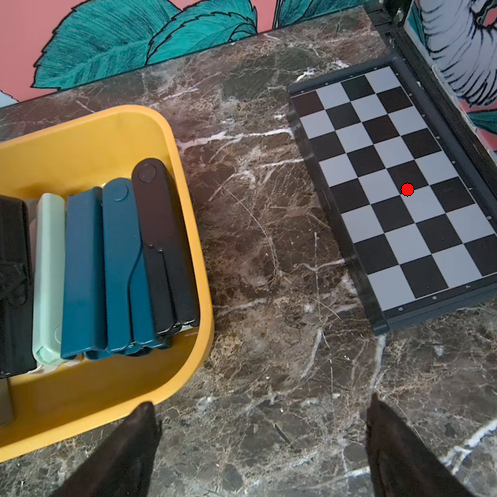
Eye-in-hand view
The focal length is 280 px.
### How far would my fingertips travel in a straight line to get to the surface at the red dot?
Approximately 22.8 cm.

